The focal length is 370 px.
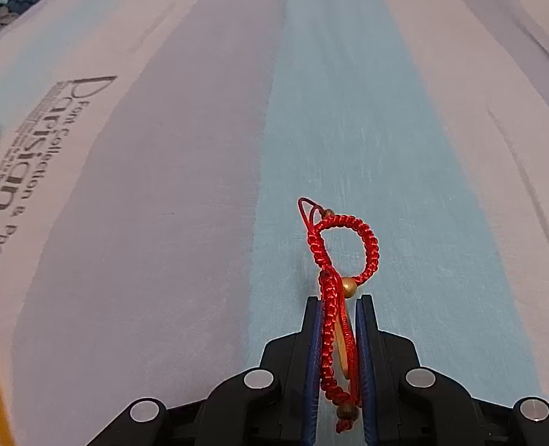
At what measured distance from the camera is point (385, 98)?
0.296 m

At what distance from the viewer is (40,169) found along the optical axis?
27.2 centimetres

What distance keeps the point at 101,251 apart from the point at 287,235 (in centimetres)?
11.8

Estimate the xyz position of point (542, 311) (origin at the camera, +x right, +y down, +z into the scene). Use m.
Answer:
(0.149, 0.051, 0.163)

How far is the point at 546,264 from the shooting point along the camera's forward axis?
0.593 feet

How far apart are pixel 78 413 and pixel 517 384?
224mm

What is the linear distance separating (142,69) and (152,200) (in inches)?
8.07

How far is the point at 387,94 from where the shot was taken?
0.980 ft

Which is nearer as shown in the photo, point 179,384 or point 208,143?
point 179,384

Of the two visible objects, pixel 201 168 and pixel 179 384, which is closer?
pixel 179 384

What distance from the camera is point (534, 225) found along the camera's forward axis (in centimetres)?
20.1

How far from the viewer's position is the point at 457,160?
0.797 ft

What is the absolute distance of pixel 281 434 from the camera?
0.065 metres

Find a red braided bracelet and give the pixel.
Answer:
(341, 247)

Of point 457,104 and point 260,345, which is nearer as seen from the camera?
point 260,345

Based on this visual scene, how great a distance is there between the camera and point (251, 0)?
465 mm

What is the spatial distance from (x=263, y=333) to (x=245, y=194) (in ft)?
0.305

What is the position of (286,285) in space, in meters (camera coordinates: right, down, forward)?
(0.006, 0.032, 0.191)
